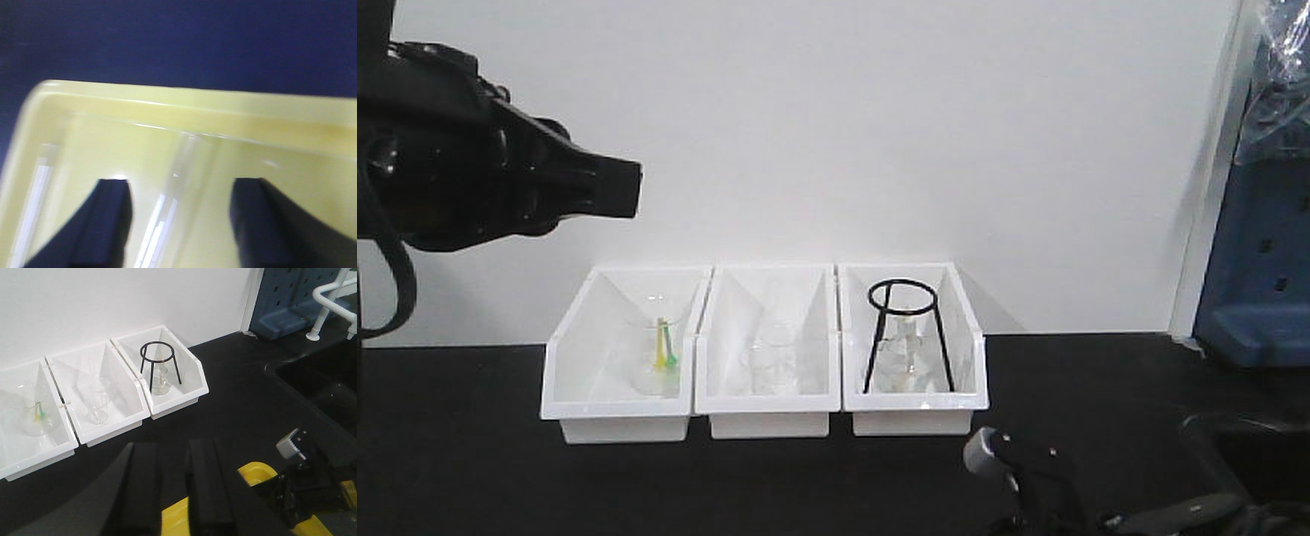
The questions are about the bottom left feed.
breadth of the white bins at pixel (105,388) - 15.0 cm
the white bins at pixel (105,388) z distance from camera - 71.9 cm
